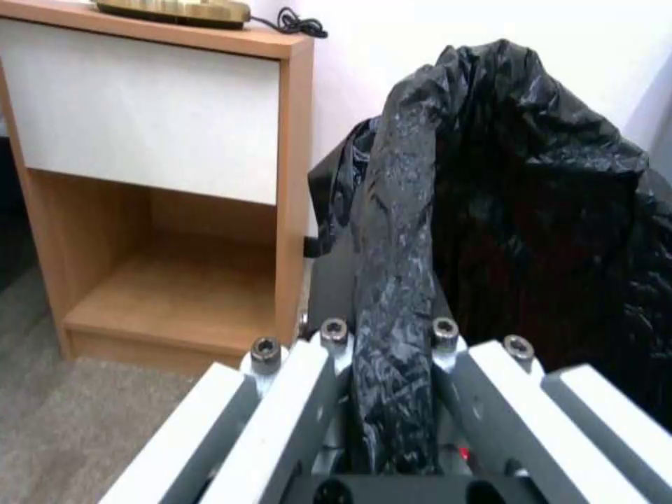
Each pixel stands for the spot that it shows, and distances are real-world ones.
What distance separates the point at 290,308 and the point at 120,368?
12.36 inches

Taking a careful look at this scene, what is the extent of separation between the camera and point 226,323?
630 mm

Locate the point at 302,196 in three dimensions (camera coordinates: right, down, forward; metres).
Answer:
(-0.069, -0.087, 0.732)

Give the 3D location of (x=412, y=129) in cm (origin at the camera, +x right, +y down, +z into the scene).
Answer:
(3.0, -3.5, 13.1)

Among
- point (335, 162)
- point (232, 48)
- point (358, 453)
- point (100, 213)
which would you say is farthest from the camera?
point (100, 213)

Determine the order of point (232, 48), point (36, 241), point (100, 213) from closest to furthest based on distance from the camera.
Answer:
point (232, 48)
point (36, 241)
point (100, 213)

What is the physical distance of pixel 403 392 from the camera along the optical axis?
0.277 feet

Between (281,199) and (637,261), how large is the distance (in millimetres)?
395

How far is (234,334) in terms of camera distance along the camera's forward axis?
612 millimetres

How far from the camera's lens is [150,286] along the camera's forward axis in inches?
26.56

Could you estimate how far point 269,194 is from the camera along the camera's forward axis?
1.604 ft

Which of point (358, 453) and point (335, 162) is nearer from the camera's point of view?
point (358, 453)

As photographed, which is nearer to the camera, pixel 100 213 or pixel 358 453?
pixel 358 453

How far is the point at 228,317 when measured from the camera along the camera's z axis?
64.0 centimetres

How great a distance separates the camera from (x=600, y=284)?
202 mm

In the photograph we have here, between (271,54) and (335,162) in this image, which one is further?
(271,54)

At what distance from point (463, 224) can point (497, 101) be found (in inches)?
2.12

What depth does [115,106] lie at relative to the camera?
45.7 centimetres

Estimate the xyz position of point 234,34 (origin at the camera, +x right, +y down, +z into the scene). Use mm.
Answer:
(-134, -217, 457)

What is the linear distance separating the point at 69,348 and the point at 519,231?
720 millimetres

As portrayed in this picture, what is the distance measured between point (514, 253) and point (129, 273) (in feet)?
2.37

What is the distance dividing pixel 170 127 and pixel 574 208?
46.2cm

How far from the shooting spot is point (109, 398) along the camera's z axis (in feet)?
1.85
